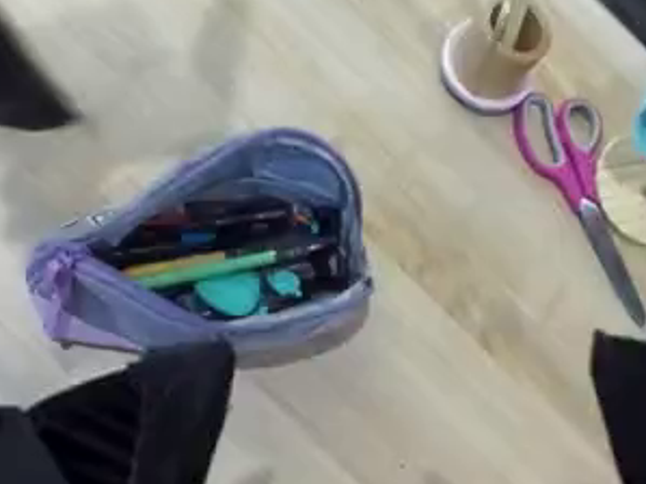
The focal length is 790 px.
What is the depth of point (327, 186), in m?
0.522
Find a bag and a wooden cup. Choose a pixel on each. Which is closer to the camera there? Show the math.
Bag: at (279, 165), depth ≈ 51.2 cm
Wooden cup: at (495, 68), depth ≈ 59.5 cm
Depths: 51.2 < 59.5
Closer: bag
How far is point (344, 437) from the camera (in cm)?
55.6
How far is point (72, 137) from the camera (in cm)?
55.1
